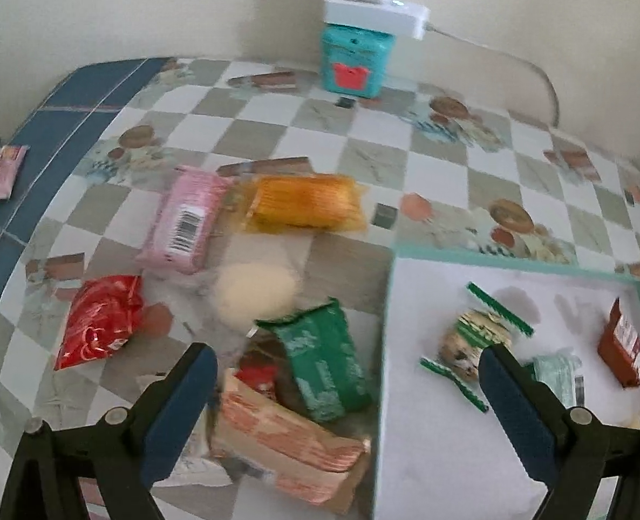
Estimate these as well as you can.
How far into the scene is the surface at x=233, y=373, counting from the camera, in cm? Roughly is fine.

19 centimeters

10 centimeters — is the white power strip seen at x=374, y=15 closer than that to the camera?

no

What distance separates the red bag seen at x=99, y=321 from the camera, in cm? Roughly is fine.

20 centimeters

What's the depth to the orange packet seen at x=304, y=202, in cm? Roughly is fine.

24 centimeters

